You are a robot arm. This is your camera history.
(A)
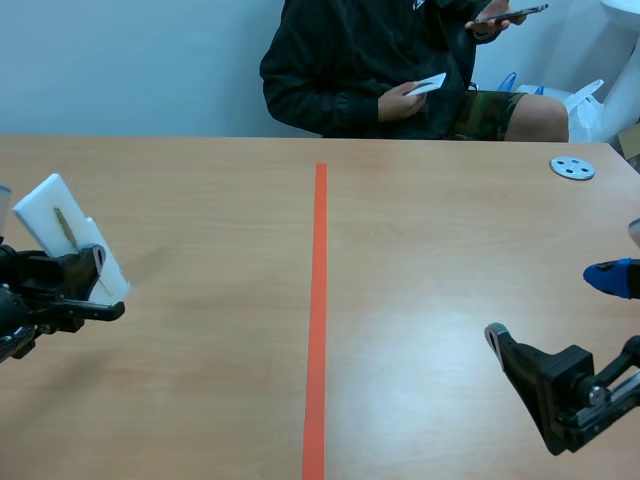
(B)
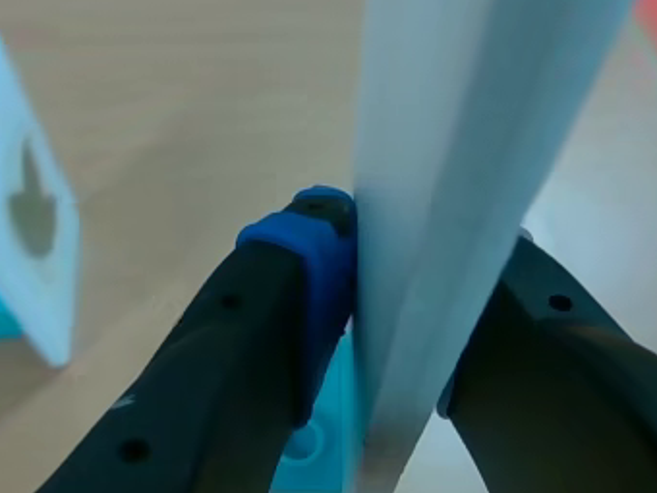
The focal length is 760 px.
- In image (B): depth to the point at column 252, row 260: 105 mm
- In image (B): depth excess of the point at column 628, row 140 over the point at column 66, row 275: 58 mm
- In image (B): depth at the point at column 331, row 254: 112 mm
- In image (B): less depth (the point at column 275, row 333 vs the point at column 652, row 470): the point at column 652, row 470
